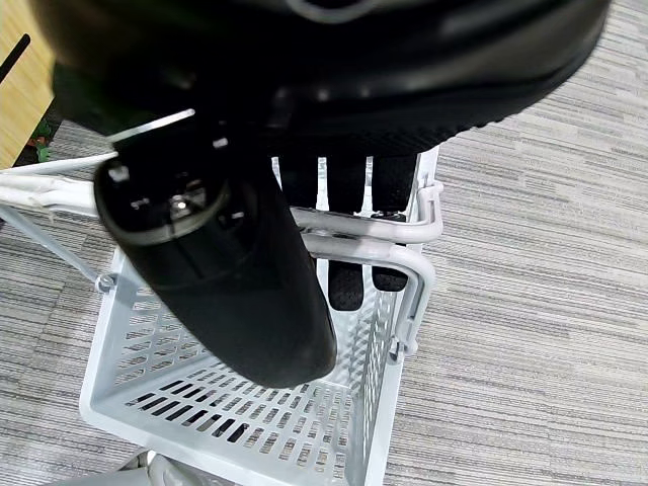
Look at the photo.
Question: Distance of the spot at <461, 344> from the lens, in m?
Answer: 0.636

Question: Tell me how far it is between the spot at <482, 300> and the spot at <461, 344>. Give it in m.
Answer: 0.117

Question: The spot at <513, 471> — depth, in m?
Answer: 0.559

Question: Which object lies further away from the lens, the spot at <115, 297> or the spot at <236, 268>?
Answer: spot at <115, 297>

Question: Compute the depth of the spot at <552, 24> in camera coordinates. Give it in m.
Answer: 0.043

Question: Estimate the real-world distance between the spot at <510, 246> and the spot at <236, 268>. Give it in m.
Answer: 0.820

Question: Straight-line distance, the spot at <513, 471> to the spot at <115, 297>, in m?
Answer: 0.711

